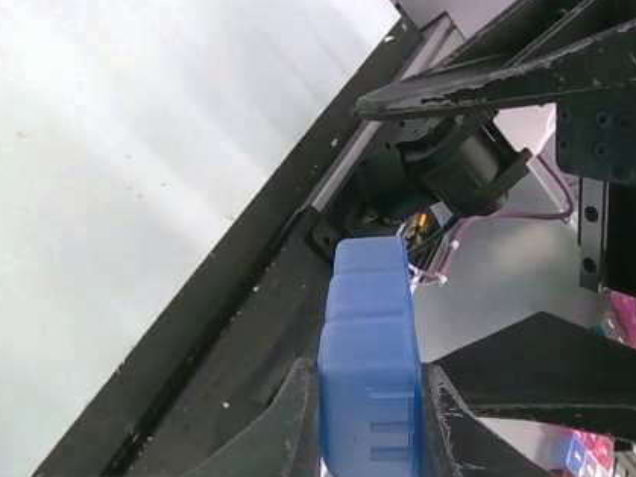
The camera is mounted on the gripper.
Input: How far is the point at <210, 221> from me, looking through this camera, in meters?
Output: 0.456
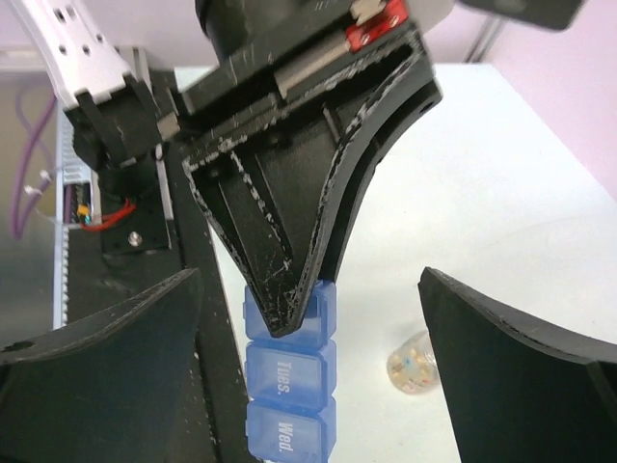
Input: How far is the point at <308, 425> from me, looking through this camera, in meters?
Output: 0.165
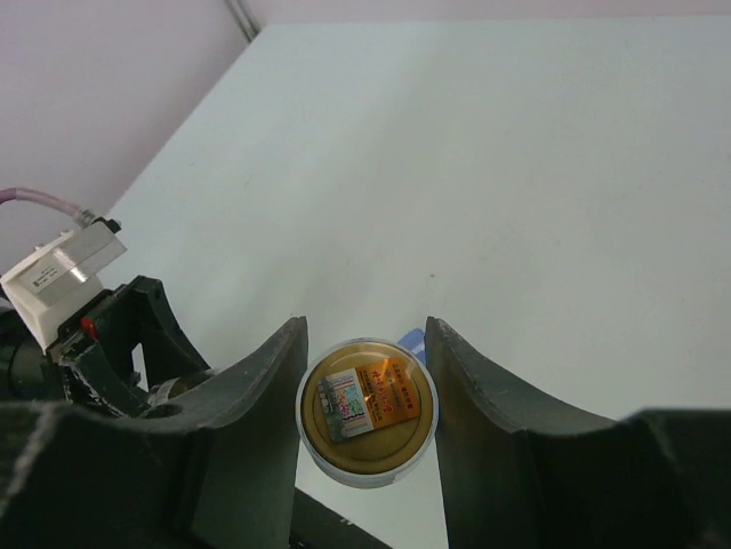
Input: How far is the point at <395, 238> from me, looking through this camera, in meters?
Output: 0.521
